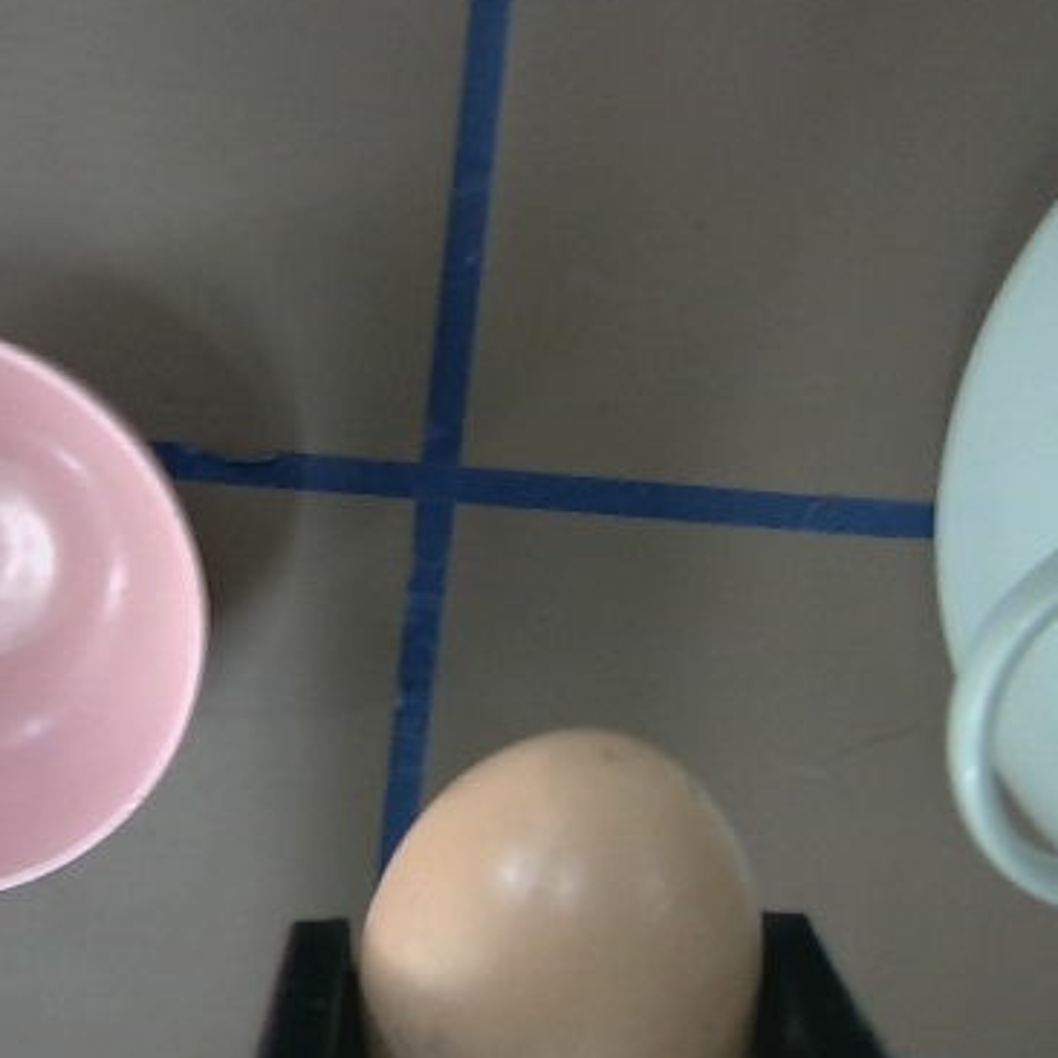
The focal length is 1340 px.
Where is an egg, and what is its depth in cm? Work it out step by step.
Pixel: (559, 958)
Edge pixels: (359, 966), (758, 966)
Span in the image = 758 − 359 = 399 px
True span ≈ 4.2 cm
Depth = focal length × true span / span in the image = 1340 × 4.2 / 399 = 14.1 cm
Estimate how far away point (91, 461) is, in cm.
32.8
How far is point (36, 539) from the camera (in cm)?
33.7
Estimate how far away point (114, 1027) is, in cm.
38.5
